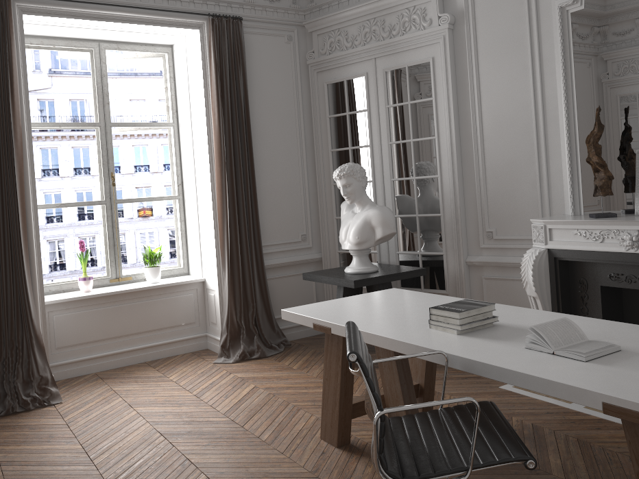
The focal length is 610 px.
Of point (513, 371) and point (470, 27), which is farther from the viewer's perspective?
point (470, 27)

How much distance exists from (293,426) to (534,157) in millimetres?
2695

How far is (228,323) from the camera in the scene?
549 cm

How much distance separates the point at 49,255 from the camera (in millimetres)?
8099

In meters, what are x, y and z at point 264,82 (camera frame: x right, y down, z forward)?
(-0.53, -1.53, 5.81)

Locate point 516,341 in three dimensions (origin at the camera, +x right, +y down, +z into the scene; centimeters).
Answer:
(85, 44, 266)

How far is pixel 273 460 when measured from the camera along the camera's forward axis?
134 inches

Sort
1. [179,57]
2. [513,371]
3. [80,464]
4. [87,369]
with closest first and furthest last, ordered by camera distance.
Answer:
[513,371]
[80,464]
[87,369]
[179,57]

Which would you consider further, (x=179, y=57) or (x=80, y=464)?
(x=179, y=57)

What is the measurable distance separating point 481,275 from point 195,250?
2.72 m

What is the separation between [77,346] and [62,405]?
82 cm

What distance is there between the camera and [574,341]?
8.22ft

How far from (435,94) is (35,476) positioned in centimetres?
399

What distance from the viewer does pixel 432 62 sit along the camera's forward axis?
16.7 feet

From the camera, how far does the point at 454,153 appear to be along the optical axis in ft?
16.5

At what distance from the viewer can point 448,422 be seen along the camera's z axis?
93.8 inches

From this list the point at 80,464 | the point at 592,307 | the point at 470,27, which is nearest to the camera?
the point at 80,464

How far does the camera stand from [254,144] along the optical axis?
577cm

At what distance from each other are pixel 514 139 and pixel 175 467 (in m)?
3.39

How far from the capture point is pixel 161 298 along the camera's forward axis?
5692 mm

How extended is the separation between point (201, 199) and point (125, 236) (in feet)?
10.9

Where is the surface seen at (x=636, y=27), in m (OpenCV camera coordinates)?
(2.08, -1.39, 3.92)

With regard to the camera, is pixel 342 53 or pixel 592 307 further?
pixel 342 53
